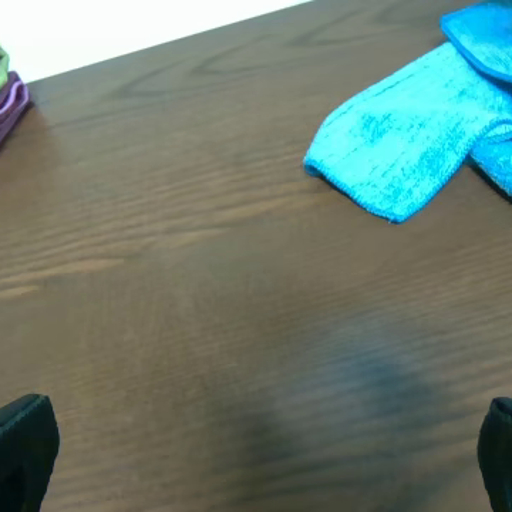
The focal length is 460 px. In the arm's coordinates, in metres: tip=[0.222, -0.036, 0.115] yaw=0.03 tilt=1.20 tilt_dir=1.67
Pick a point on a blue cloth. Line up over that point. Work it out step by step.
Blue cloth: at (474, 101)
Where the gripper would land: below the picture
Offset right in the picture ≈ 0.134 m
Offset up in the picture ≈ 0.262 m
Picture right, in the arm's axes = (cos(yaw), sin(yaw)) = (cos(0.03), sin(0.03)) = (1.000, 0.030)
Picture up, in the arm's axes = (-sin(yaw), cos(yaw)) = (-0.030, 1.000)
Move = offset right * picture right + offset up * picture up = 0.134 * (1.000, 0.030) + 0.262 * (-0.030, 1.000) = (0.126, 0.266) m
Target = tip + move = (0.222, -0.036) + (0.126, 0.266) = (0.348, 0.230) m
Length of the move = sqrt(0.126^2 + 0.266^2) = 0.294 m
Lined up before the move (within 0.02 m)? 0.294 >= 0.02, so no
